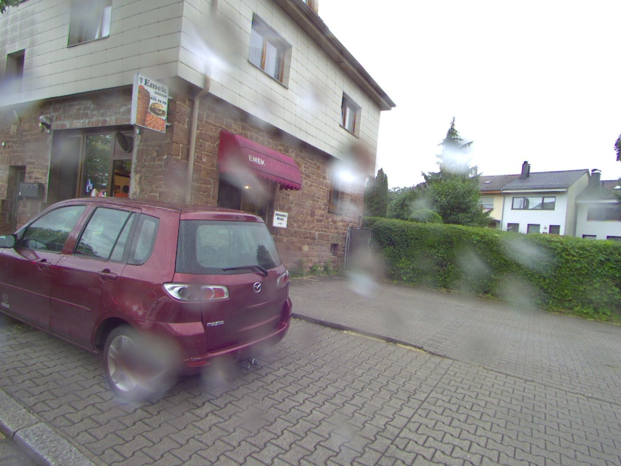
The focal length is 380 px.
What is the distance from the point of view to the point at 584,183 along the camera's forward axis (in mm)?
38698

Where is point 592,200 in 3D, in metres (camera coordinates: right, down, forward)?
(27.35, -3.00, 36.03)

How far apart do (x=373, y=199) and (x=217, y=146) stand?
32.4m

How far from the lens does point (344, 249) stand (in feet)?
46.1

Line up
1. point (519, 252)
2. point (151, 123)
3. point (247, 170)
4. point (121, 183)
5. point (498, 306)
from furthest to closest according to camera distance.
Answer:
point (121, 183) > point (519, 252) > point (498, 306) > point (247, 170) > point (151, 123)

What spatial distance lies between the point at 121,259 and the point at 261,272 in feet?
4.47

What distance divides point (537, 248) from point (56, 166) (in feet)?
43.4

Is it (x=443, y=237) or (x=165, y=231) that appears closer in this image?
(x=165, y=231)

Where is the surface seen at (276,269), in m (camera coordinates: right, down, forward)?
(-0.32, 0.34, 3.69)

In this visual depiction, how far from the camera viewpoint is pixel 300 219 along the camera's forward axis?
1169 cm

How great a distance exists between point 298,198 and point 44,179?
6541 mm

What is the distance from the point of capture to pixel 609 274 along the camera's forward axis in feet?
32.5

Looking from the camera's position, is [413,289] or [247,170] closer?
[247,170]

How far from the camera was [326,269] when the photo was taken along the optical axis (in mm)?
12970

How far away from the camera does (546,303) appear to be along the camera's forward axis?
34.7 feet

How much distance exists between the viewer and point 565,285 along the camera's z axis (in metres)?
10.4

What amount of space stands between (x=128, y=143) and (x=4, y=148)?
5481 millimetres

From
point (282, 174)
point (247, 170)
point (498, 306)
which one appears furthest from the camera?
point (498, 306)

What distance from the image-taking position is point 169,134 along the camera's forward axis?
7.59 meters

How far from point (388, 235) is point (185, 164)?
7.51m

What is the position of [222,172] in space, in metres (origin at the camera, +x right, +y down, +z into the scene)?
(-1.93, -1.27, 8.52)

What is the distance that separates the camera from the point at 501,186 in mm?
40672

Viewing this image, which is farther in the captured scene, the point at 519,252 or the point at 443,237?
the point at 443,237
